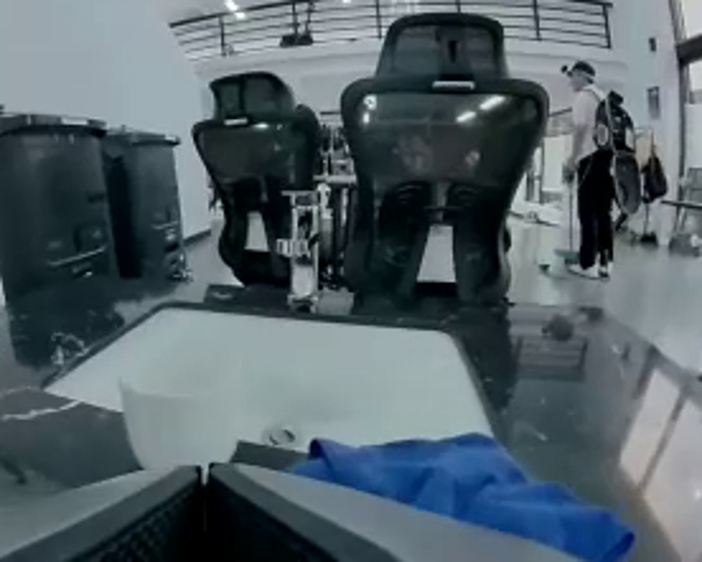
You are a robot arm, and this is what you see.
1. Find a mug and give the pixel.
179,410
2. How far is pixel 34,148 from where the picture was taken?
Approximately 95.5 centimetres
